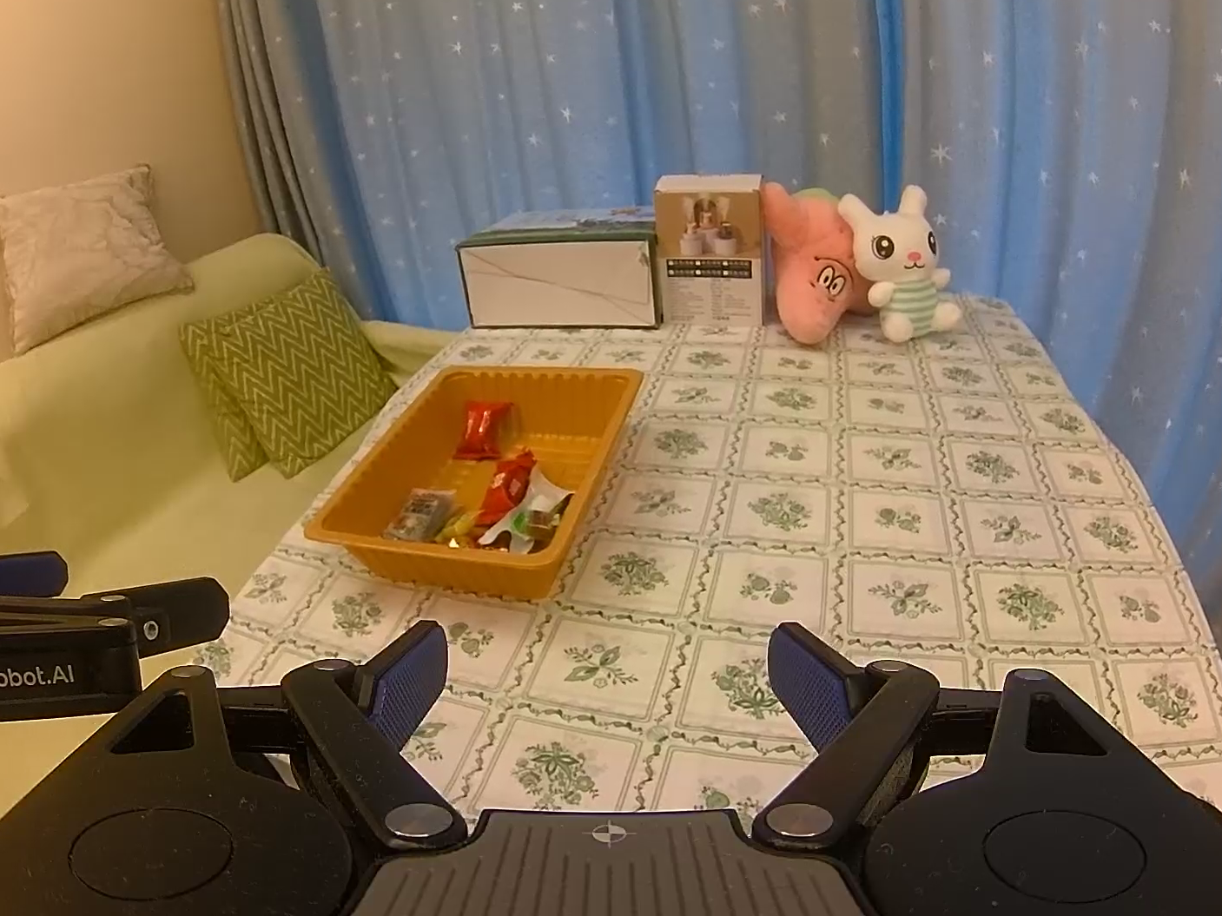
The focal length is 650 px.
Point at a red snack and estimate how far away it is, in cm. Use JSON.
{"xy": [486, 419], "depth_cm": 62.3}
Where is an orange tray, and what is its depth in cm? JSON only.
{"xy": [568, 411], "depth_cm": 63.5}
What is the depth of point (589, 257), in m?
0.803
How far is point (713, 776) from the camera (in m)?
0.340
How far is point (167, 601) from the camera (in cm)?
14.7
